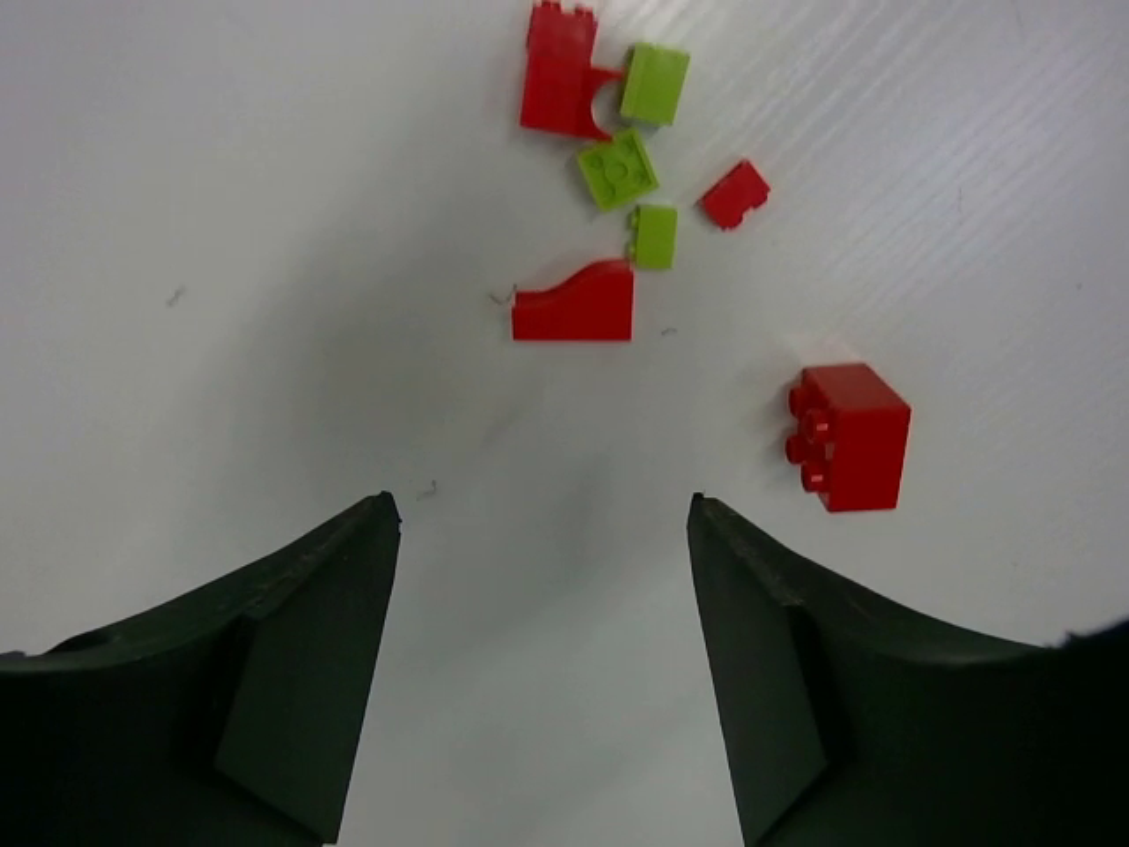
Q1. If someone slid the lime yellow-green brick at 618,168 over to the red curved lego at 590,307, would it travel up or down in the frame?
[A] down
[B] up
A1. [A] down

Q2. Is the red curved lego at 590,307 less broad than 30 mm?
[A] No
[B] Yes
A2. [B] Yes

